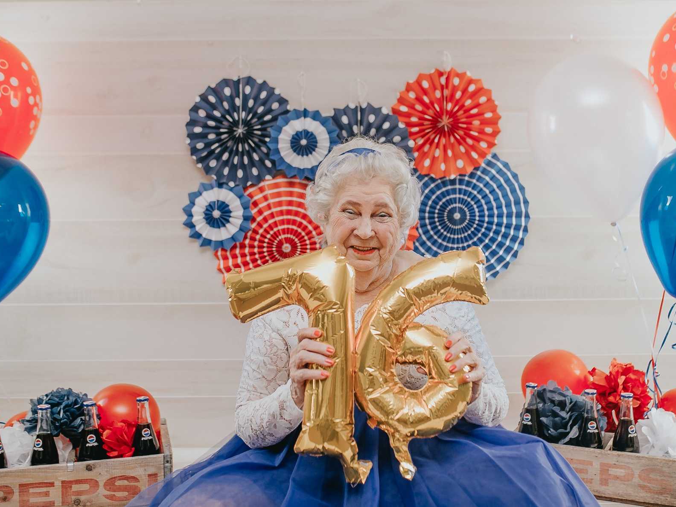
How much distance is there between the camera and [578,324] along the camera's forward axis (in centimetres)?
229

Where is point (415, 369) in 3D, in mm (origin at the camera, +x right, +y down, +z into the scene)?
(165, 247, 1359)

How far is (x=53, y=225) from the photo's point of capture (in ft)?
7.36

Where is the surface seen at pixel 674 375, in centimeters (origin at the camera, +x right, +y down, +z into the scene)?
(121, 44, 231)

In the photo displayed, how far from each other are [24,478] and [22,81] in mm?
1044

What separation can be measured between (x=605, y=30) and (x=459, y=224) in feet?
2.85

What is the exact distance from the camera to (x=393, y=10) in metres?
2.24

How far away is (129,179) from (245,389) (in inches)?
46.5

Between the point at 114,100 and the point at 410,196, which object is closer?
the point at 410,196

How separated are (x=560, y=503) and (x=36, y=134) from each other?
1.93 meters

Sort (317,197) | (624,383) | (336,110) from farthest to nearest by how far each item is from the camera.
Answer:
(336,110), (624,383), (317,197)

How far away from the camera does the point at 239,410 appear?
1294 mm

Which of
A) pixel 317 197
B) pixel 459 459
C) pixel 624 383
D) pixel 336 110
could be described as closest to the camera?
pixel 459 459

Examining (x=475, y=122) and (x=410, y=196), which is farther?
(x=475, y=122)

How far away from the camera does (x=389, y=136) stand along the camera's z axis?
2.19 metres

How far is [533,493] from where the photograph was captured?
41.7 inches

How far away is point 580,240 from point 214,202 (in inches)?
51.4

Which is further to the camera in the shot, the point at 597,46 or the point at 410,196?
the point at 597,46

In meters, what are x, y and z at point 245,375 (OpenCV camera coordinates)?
(-0.20, 0.26, 1.36)

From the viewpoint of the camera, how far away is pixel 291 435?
1.24 metres

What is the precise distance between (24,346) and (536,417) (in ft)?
5.65

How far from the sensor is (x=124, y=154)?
2.24 meters

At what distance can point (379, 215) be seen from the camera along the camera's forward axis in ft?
4.44
